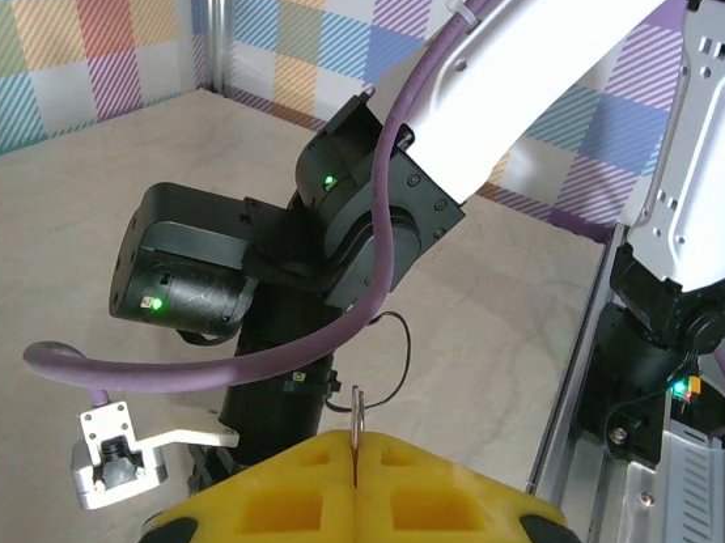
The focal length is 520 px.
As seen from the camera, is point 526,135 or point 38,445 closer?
point 38,445

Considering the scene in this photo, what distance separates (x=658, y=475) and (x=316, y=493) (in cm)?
44.6

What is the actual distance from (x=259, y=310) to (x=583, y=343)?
0.39m

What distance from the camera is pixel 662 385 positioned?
45.5cm

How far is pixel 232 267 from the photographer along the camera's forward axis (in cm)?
24.0

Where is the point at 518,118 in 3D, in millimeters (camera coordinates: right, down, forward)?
(71, -70, 235)

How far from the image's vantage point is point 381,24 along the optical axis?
77.9 centimetres

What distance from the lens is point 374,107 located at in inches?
9.97

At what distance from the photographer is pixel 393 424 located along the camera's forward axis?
41.6 cm

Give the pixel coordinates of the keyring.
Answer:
(356, 412)

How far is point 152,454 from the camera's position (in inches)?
9.67

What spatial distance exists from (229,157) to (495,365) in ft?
1.52

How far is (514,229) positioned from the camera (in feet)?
2.25

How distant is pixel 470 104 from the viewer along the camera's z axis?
0.22 m

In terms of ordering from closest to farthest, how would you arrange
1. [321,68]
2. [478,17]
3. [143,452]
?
1. [478,17]
2. [143,452]
3. [321,68]

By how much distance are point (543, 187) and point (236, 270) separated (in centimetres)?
64.3

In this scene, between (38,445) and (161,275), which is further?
(38,445)

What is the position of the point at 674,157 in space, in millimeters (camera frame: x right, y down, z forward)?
(209, -76, 345)
